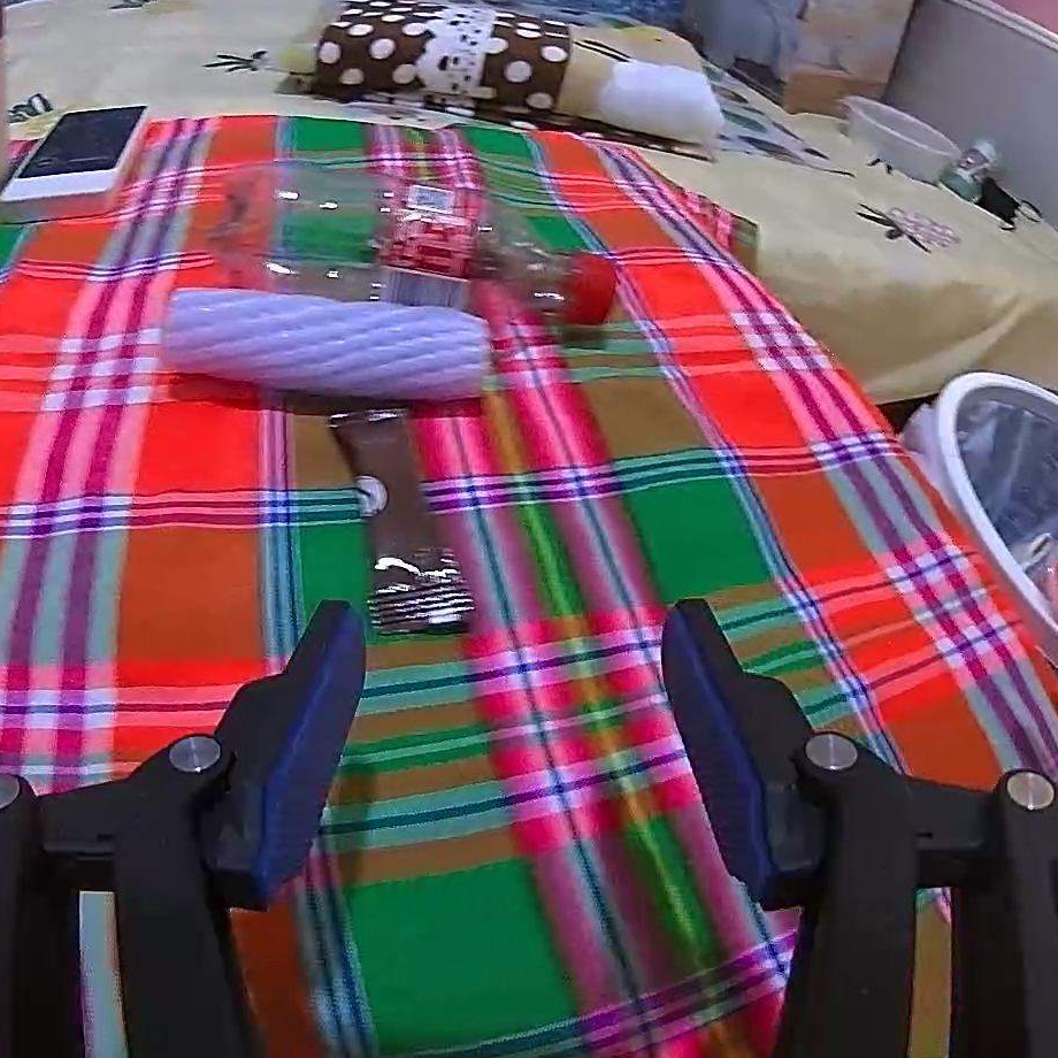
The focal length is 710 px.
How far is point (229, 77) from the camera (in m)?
0.736
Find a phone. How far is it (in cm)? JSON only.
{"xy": [79, 150], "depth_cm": 33.8}
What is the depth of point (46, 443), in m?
0.200
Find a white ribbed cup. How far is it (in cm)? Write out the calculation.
Position in the image: (327, 339)
Edges: (321, 397), (330, 300)
Size in pixels = sqrt((330 - 321)^2 + (397 - 300)^2) = 97 px
Actual size: about 3.3 cm
Depth = focal length * actual size / size in pixels = 710 * 3.3 / 97 = 24.2 cm
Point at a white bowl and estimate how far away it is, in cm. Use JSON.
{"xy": [902, 138], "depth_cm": 99.3}
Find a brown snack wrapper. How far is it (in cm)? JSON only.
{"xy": [407, 535], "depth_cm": 20.3}
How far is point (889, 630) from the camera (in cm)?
21.1
